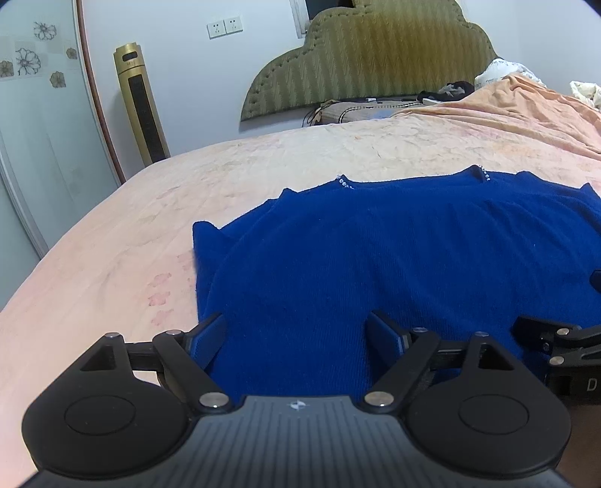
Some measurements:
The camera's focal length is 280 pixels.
Prompt: Which has the lower depth value, pixel (335,172) or pixel (82,299)?
Response: Pixel (82,299).

Prompt: Pixel (178,128) to pixel (335,172), how far?
Response: About 1224 mm.

Prompt: Say the depth of pixel (214,71).
Response: About 1150 mm.

Prompt: Quick one: depth of pixel (124,139)?
Response: About 1194 mm.

Prompt: Is pixel (437,172) nearer the camera than pixel (321,100) is? Answer yes or no.
Response: Yes.

Prompt: Determine whether pixel (178,128) is located at a distance greater than 800 mm from the camera. Answer yes or no.
Response: Yes.

Prompt: In three-dimensional space, how far apart are pixel (82,299) and pixel (437,172)?
Response: About 433 mm.

Prompt: Between pixel (214,71) and pixel (124,139), how far is it?
Response: About 589 mm.

